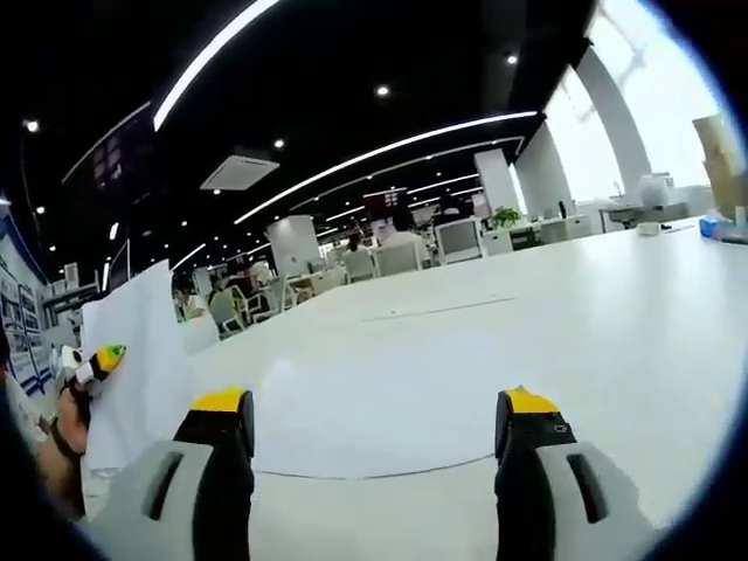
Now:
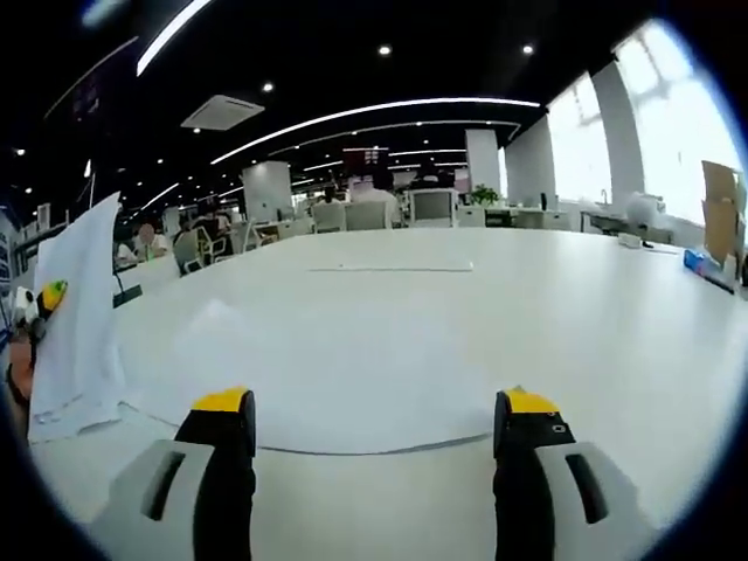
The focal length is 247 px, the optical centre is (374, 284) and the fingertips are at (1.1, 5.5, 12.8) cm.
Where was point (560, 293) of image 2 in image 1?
[591, 302]
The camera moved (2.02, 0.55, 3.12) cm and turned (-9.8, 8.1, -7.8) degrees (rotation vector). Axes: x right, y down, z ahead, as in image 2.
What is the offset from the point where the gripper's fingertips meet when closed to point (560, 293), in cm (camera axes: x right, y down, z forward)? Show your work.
Match in image 1: (591, 302)
Lens distortion: too large to triangulate
Depth by eye ~ 25.2 cm
Right of the camera ~ 24.0 cm
Down from the camera ~ 1.2 cm
Offset = (right, down, depth) - fingertips = (24.0, 1.2, 25.2) - (1.1, 5.5, 12.8) = (22.9, -4.3, 12.4) cm
Between the fingers? no
